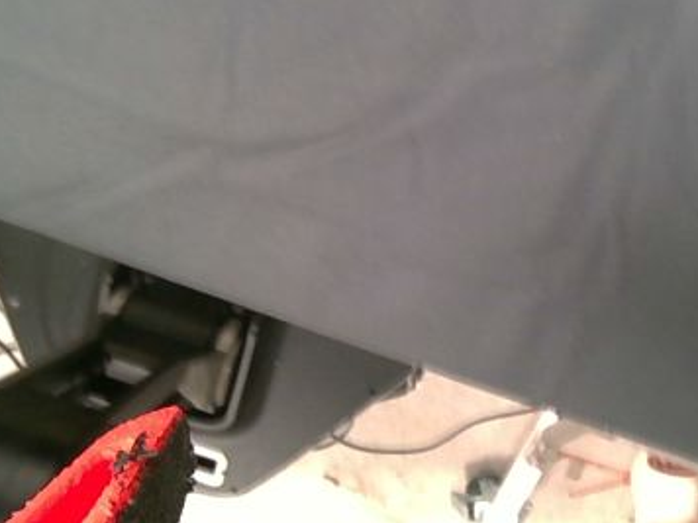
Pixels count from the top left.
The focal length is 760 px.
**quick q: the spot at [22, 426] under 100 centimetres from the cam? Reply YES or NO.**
YES

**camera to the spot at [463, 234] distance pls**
Around 31.8 centimetres

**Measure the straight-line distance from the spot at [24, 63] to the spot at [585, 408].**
Around 28.3 centimetres

